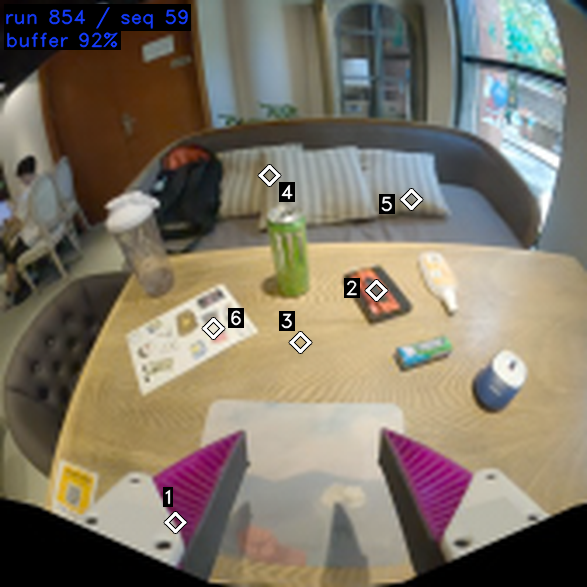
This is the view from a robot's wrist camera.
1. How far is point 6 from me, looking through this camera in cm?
roughly 50.4 cm
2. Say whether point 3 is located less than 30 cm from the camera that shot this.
no
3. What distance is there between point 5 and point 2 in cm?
roughly 78.3 cm
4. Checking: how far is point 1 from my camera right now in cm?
roughly 6.8 cm
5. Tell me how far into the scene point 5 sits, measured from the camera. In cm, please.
roughly 111.5 cm
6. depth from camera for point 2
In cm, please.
roughly 51.0 cm
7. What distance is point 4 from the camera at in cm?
roughly 123.3 cm
